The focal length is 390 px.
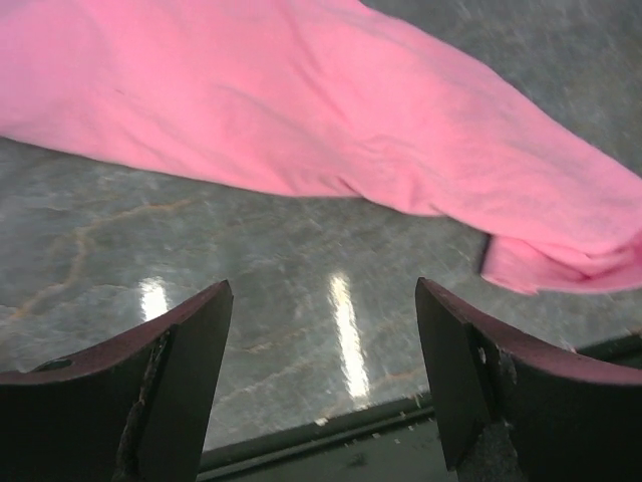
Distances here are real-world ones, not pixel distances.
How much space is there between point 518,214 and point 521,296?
78 millimetres

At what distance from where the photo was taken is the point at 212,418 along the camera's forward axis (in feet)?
0.929

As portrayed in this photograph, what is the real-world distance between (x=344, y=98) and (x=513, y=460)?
0.962ft

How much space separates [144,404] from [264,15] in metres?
0.303

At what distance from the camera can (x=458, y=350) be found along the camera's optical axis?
4.00 inches

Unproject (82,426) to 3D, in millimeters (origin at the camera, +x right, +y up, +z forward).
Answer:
(-38, -29, 61)

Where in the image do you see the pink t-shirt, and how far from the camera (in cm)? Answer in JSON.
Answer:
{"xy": [301, 110], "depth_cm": 31.1}

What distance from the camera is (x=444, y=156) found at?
0.328 metres

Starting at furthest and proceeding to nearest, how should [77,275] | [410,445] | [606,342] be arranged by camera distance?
[606,342], [410,445], [77,275]

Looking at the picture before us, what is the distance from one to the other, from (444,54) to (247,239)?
0.767ft

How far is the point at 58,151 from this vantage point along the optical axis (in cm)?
27.8

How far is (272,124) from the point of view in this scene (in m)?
0.304

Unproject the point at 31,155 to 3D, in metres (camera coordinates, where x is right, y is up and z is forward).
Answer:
(-0.208, 0.062, 0.274)

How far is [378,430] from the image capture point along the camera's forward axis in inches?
12.22

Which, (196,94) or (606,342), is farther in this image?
(606,342)

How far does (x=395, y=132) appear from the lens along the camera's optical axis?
1.074 ft

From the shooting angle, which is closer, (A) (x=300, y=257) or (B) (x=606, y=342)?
(A) (x=300, y=257)

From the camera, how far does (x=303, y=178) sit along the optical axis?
0.307m
